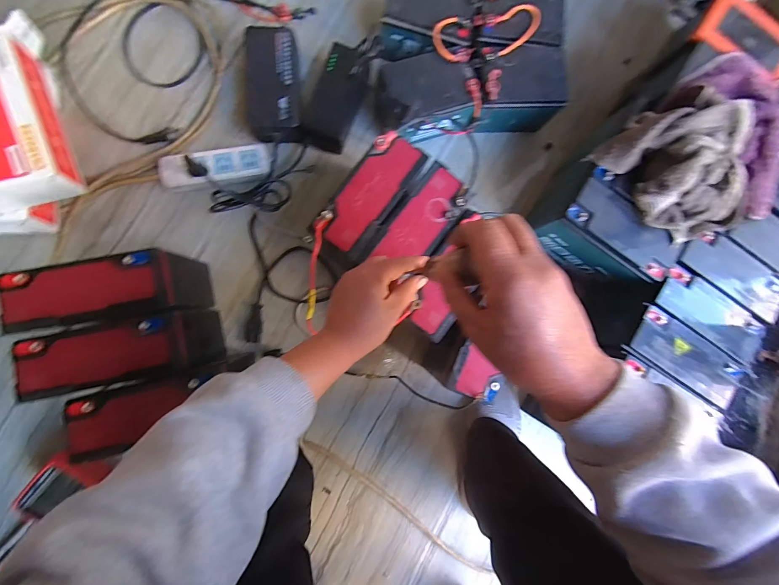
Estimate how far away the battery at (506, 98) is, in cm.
57.7
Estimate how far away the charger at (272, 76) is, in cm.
56.6
